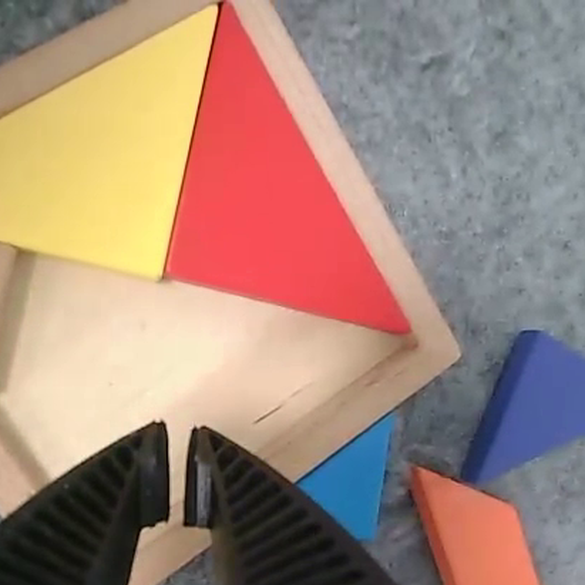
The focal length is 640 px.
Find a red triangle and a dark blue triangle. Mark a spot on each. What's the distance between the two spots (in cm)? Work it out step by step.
Red triangle: pixel (265, 219), depth ≈ 16.2 cm
Dark blue triangle: pixel (541, 403), depth ≈ 18.6 cm
Gap across the image ≈ 9.5 cm
Depth gap = 18.6 - 16.2 = 2.4 cm
Straight-line distance = √(gap across the image² + depth gap²) = √(9.5² + 2.4²) = 9.8 cm
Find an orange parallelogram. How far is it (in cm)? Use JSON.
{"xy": [478, 552], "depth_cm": 18.1}
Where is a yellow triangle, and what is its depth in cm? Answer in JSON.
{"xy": [66, 162], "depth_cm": 14.9}
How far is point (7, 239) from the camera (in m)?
0.147
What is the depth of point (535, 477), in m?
0.196
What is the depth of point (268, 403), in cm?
17.0
